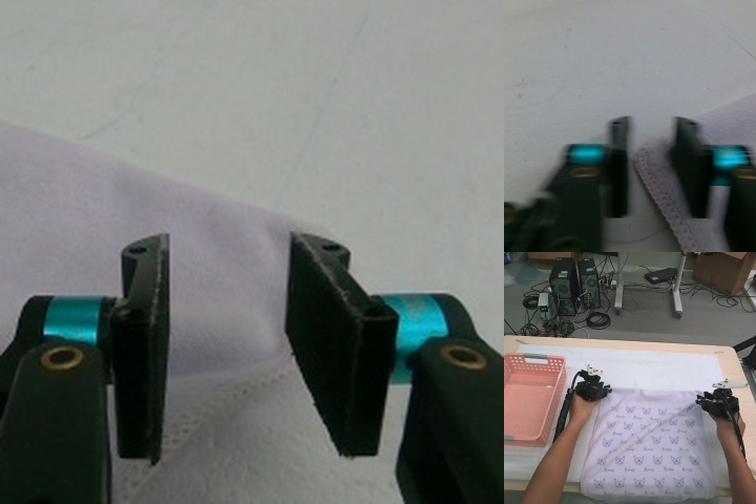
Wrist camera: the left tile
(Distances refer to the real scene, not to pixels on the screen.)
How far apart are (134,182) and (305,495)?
0.373 feet

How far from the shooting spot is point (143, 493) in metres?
0.122

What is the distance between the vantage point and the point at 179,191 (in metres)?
0.176

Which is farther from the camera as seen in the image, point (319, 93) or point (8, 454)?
point (319, 93)

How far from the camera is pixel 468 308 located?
0.168 meters

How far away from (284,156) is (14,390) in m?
0.150

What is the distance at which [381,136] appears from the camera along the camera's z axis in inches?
8.13

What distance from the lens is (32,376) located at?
0.062 meters

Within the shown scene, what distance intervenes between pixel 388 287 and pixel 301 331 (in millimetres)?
76

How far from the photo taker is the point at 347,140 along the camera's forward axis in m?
0.202

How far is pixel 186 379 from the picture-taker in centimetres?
14.0

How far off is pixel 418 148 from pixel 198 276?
10.6 cm

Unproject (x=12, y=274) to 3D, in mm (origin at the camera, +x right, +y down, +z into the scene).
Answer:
(-76, 7, 149)

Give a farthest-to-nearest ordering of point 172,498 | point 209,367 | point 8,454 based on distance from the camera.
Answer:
point 209,367 → point 172,498 → point 8,454

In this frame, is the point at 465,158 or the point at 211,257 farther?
the point at 465,158

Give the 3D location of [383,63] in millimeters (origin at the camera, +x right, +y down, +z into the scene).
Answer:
(57, -84, 233)

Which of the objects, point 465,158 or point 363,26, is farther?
point 363,26

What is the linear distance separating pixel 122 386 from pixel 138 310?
1.2 cm

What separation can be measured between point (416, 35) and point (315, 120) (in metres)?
0.082

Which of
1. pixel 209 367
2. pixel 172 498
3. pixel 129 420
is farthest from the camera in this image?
pixel 209 367

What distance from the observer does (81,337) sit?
75 millimetres

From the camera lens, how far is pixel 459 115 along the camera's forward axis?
0.721ft

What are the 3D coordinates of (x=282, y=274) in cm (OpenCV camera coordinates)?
(0.9, 0.7, 16.2)
